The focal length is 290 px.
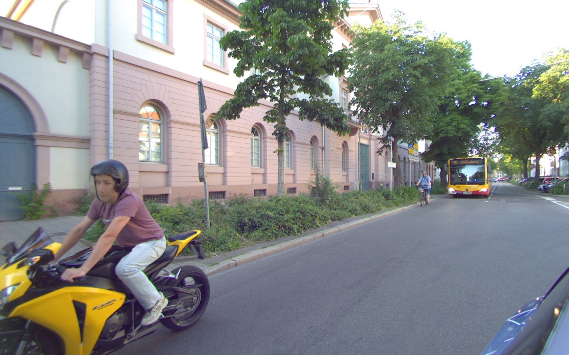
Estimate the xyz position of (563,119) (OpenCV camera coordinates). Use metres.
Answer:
(24.78, -4.64, 25.79)

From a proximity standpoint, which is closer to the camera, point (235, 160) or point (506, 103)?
point (235, 160)

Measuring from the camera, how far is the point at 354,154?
83.8ft

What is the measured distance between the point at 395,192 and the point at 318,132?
6.82 metres

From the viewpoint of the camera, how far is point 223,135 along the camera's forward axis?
1458 cm

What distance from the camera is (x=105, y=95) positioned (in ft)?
33.0

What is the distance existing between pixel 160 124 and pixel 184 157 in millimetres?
1596

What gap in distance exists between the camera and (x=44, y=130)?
9.04 meters

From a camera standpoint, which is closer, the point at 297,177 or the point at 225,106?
the point at 225,106

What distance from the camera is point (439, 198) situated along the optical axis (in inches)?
848

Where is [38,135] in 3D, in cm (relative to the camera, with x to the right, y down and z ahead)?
(-728, -112, 886)

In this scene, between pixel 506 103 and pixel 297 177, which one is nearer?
pixel 297 177

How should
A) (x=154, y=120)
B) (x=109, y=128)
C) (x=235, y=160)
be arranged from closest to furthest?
1. (x=109, y=128)
2. (x=154, y=120)
3. (x=235, y=160)

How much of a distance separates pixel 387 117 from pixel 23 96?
1665 centimetres

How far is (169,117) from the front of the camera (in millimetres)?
12121

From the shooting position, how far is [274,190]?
17.2m

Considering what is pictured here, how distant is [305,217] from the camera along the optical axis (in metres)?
8.43

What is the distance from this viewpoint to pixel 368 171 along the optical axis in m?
30.2

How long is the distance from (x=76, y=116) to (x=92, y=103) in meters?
0.64

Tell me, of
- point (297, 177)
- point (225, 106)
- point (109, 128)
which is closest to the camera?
point (225, 106)

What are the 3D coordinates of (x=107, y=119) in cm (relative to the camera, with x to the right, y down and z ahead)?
(-594, -182, 1006)

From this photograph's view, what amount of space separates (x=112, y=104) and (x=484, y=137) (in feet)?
181

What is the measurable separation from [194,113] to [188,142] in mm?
1266
